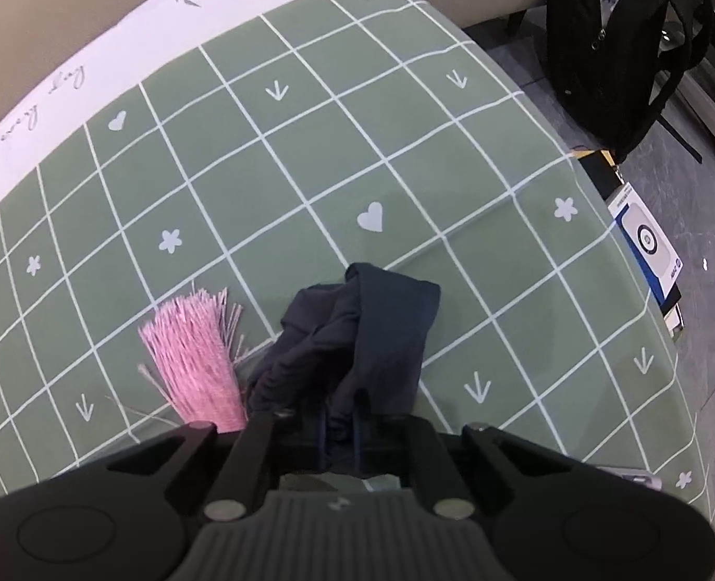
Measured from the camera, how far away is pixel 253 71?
203mm

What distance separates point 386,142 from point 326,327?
11.3cm

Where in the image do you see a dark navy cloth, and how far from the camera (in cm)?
(368,335), 12.9 cm

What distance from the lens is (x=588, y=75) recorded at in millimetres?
512

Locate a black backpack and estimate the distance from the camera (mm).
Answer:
[618,43], 414 mm

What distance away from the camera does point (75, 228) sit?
18.6 cm

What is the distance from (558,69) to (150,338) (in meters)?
0.762

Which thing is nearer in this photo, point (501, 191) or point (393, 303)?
point (393, 303)

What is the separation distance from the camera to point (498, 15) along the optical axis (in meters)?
0.493

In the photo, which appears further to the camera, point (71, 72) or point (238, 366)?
point (71, 72)

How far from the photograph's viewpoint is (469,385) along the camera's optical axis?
17.8cm

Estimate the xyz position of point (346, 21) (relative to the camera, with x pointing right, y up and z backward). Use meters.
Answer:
(-0.005, 0.175, -0.210)

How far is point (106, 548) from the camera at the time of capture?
4.2 cm

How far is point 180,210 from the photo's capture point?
0.188 metres

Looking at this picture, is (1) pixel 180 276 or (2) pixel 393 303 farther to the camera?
(1) pixel 180 276

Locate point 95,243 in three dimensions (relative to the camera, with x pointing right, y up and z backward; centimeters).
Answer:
(-14.8, 2.8, -18.5)

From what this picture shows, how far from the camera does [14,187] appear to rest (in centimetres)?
19.0

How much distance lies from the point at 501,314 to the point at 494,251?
0.031m

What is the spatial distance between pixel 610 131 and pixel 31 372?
0.863 metres
